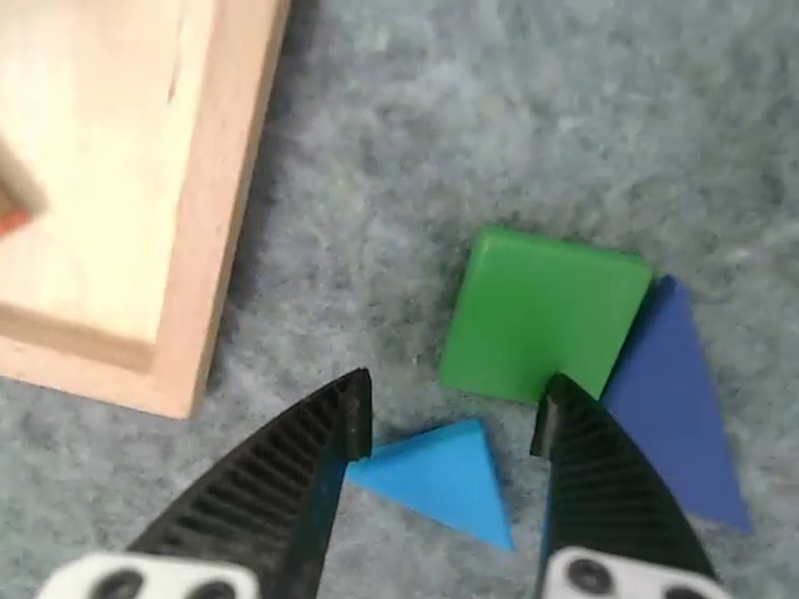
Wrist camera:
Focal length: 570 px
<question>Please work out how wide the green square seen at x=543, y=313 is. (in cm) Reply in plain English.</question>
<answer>The real-world width of the green square seen at x=543, y=313 is close to 3.4 cm.</answer>
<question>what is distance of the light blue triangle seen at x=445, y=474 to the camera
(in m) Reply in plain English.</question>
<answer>The light blue triangle seen at x=445, y=474 sits 0.131 m from the camera.</answer>
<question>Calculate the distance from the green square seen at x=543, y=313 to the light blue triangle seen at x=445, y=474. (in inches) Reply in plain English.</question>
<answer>Measured point to point, the green square seen at x=543, y=313 and the light blue triangle seen at x=445, y=474 are 1.8 in apart.</answer>
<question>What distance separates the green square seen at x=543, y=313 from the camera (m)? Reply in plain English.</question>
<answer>The camera sees the green square seen at x=543, y=313 at a depth of 0.113 m.</answer>
